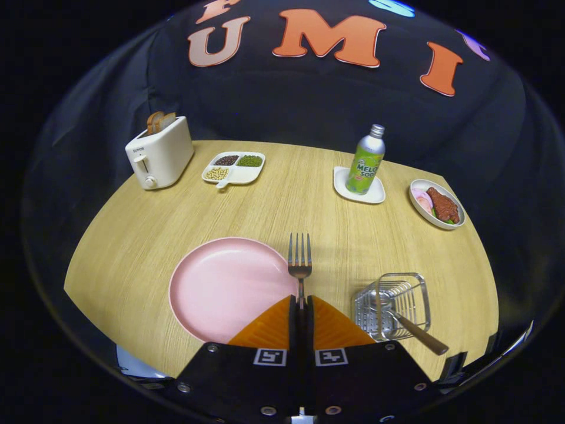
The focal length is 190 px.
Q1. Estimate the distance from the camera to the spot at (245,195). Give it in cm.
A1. 43.6

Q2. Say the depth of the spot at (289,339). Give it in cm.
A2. 7.9

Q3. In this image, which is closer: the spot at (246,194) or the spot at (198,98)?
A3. spot at (246,194)

